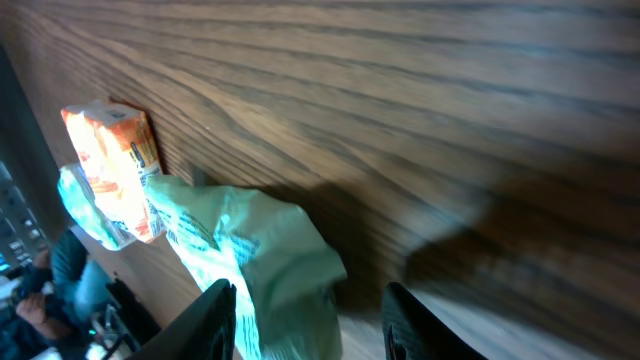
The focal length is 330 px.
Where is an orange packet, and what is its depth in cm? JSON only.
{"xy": [107, 126], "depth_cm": 15.7}
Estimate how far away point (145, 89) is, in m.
0.161
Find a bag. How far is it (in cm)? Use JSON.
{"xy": [245, 239], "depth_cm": 10.3}
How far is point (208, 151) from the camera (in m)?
0.146
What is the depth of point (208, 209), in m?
0.123
